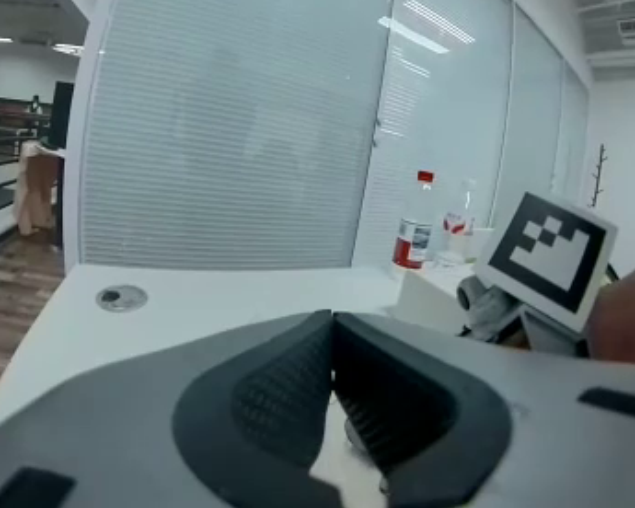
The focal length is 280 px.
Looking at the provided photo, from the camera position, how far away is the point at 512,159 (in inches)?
65.01

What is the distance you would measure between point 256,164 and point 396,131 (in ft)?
2.167

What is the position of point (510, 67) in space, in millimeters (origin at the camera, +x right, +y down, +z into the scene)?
(1343, -1197, 1352)

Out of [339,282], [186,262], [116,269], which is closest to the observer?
[116,269]

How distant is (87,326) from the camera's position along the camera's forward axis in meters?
0.280

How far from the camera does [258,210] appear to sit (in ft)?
3.437

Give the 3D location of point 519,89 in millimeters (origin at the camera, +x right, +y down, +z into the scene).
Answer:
(1477, -1099, 1465)

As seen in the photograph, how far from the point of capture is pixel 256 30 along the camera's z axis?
0.763m

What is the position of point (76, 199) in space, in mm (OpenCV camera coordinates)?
(-799, -130, 753)

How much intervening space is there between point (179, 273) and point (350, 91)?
964 millimetres

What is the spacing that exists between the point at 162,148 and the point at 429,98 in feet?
4.013

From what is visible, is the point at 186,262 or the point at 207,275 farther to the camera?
the point at 186,262

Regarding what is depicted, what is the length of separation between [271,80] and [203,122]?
293mm

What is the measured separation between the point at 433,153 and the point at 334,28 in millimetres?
799

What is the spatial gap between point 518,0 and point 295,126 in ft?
6.724

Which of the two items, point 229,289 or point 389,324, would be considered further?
point 229,289

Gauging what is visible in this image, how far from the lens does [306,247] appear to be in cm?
119.7

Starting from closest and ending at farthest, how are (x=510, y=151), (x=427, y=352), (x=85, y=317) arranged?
1. (x=427, y=352)
2. (x=85, y=317)
3. (x=510, y=151)

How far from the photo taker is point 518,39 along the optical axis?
1.306 metres

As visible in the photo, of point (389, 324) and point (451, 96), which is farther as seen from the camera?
point (451, 96)

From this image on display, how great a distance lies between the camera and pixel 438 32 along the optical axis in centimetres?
104.4

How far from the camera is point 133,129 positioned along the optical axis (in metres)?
0.752

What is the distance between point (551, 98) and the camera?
169.7 cm
